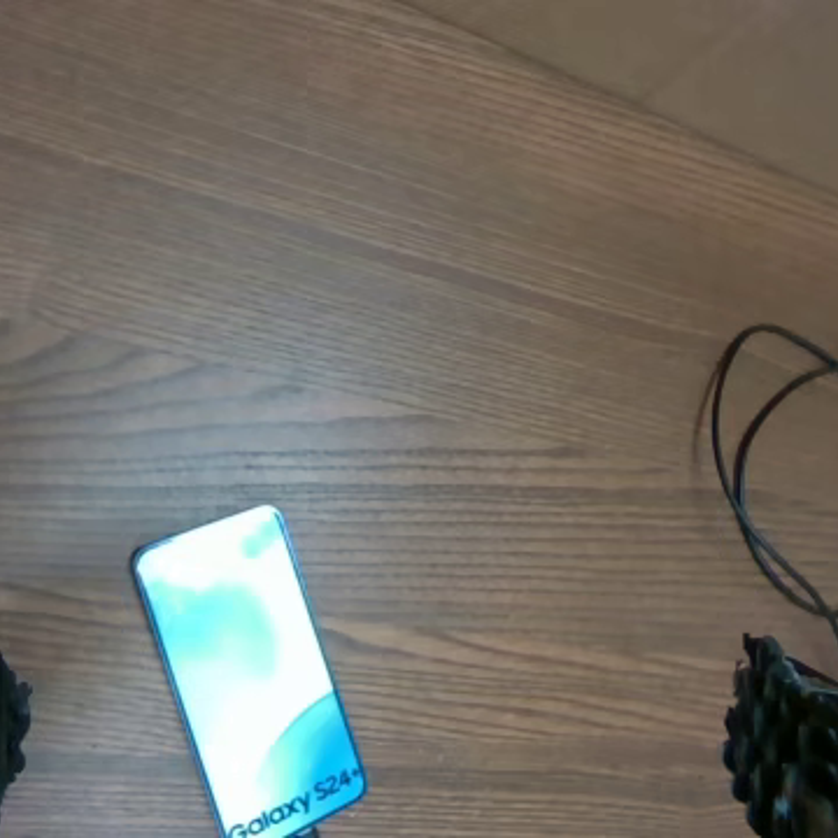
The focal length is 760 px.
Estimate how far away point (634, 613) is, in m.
0.478
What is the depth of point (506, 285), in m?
0.474
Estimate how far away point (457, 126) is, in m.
0.476
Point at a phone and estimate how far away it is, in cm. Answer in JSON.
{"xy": [219, 580], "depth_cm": 37.2}
